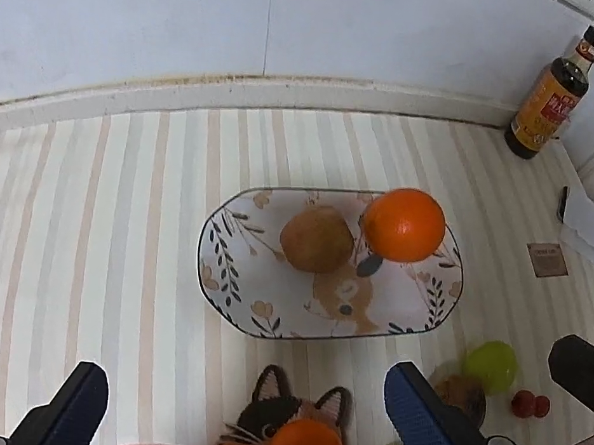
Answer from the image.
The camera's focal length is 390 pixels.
Quick check: is the brownish-yellow fruit near <317, 242> more than 40 mm wide?
(A) Yes
(B) No
(A)
Relative to where the orange near <405, 223> is in the frame, is the floral plate near <373, 297> up or down?
(A) down
(B) up
(A)
Which way does the orange near <405, 223> need to move, left or right, to be horizontally centred in the photo?
(A) right
(B) left
(B)
If the orange near <405, 223> marks the destination, how far should the brownish-yellow fruit near <317, 242> travel left/right, up/down and forward/back as the camera sees it?
(A) left by 84 mm, up by 19 mm and back by 4 mm
(B) right by 84 mm, up by 19 mm and back by 4 mm
(B)
